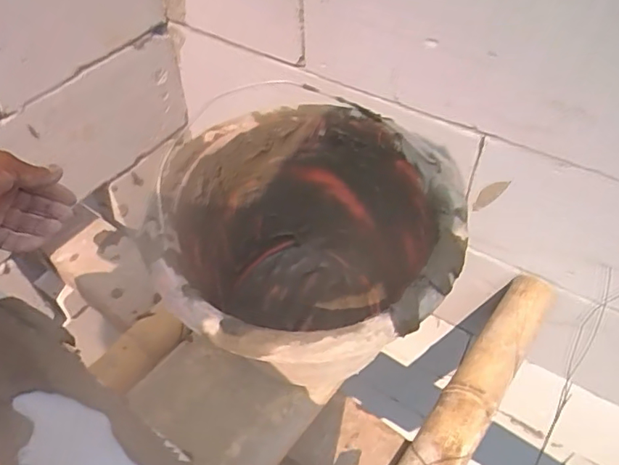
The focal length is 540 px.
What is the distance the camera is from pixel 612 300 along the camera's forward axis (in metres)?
0.707

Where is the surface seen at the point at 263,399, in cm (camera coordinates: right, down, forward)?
(-4.9, 17.5, 56.8)

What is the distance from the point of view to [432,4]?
0.580 m

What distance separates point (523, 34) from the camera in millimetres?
555

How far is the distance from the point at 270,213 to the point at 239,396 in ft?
0.701

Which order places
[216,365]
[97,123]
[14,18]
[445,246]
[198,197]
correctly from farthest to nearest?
[97,123] → [14,18] → [216,365] → [198,197] → [445,246]

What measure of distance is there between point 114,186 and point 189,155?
48.0cm

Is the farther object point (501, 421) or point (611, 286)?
point (501, 421)

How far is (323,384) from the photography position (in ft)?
1.831

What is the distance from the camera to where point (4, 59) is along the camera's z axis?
68.7 cm

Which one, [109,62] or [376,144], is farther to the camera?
[109,62]

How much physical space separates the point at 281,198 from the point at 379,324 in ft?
0.893

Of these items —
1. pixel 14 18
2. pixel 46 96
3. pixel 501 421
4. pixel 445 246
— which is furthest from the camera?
pixel 501 421

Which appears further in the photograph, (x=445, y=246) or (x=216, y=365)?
(x=216, y=365)

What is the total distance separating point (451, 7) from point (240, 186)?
293 millimetres

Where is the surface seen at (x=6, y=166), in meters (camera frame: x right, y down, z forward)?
(-0.288, -0.062, 0.512)

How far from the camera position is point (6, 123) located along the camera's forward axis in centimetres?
72.4

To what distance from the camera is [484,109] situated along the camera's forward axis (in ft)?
2.102

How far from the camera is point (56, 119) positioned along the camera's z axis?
0.777m

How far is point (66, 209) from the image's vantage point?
592 mm

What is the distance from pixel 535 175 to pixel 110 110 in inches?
25.06

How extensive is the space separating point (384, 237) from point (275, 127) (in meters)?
0.177

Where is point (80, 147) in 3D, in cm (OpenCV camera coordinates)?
(-34.6, -12.8, 81.5)
